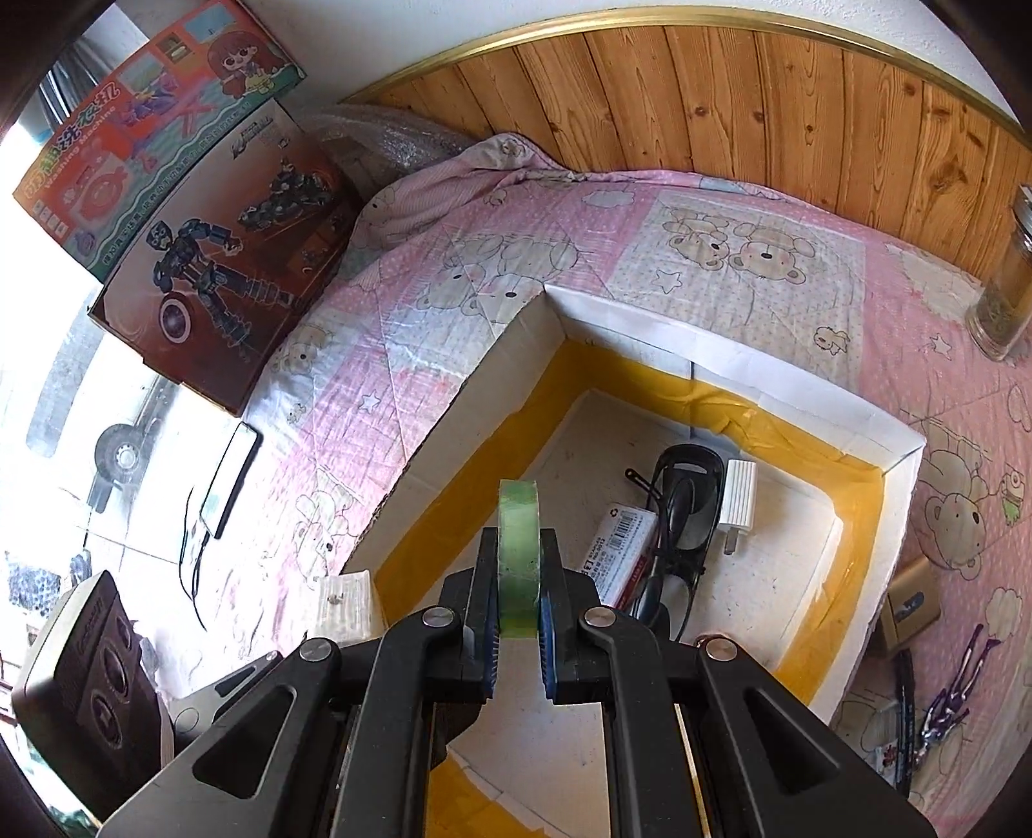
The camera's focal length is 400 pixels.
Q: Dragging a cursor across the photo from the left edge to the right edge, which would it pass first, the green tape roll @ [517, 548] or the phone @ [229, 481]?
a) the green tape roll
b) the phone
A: b
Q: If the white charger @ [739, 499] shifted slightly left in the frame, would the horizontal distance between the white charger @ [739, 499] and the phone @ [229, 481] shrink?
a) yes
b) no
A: a
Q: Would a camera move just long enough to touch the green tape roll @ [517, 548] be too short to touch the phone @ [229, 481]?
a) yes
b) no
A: a
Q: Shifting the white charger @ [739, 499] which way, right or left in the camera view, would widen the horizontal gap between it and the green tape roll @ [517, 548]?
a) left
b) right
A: b
